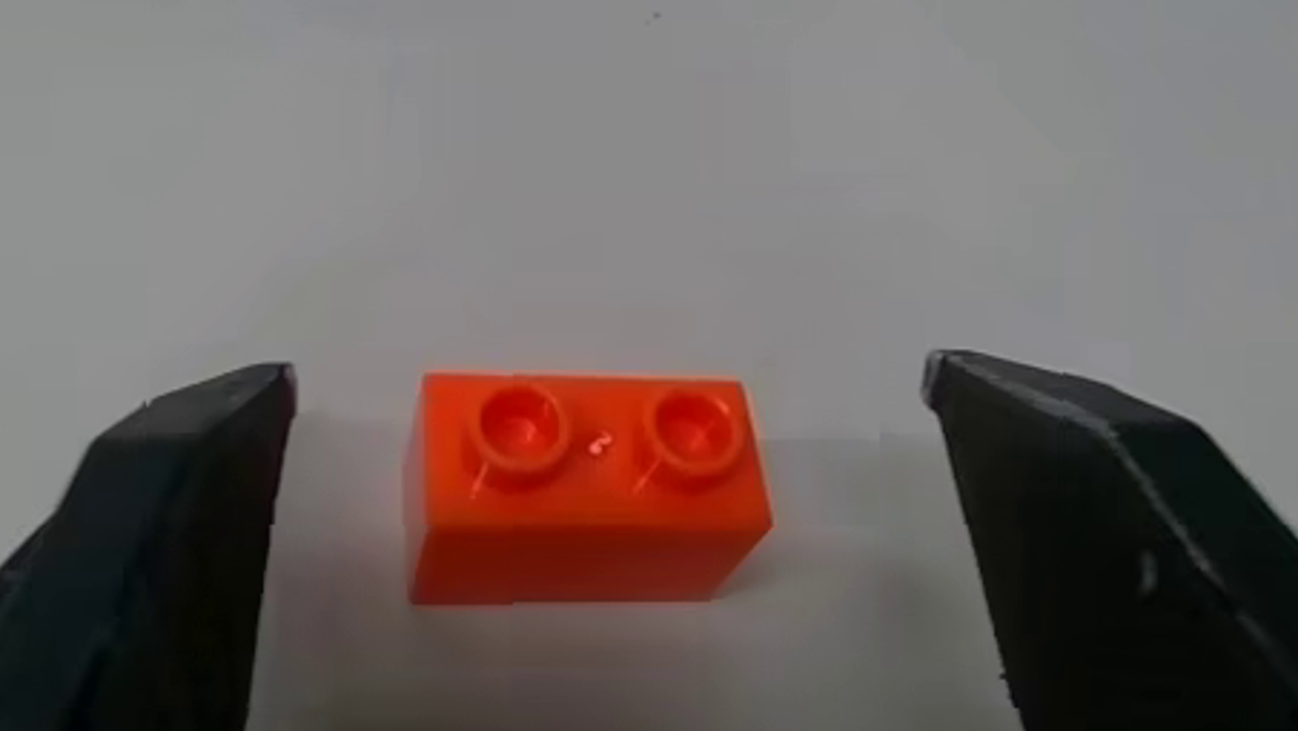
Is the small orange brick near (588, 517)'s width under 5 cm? Yes.
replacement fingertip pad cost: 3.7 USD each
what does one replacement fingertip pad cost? One replacement fingertip pad costs 3.7 USD.
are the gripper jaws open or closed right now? Open
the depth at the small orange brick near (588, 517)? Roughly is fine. 11 cm.
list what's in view Orange toy brick, two dark gripper fingers, pale surface
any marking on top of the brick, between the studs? Yes, there's a small pale squiggly mark between the studs.
